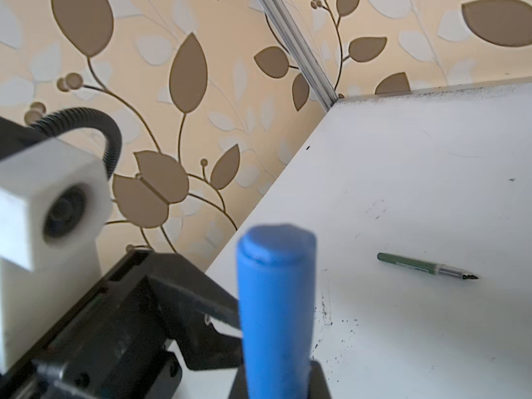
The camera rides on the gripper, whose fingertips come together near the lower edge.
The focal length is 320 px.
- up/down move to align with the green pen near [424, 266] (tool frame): 159 mm down.
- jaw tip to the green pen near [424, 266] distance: 351 mm.
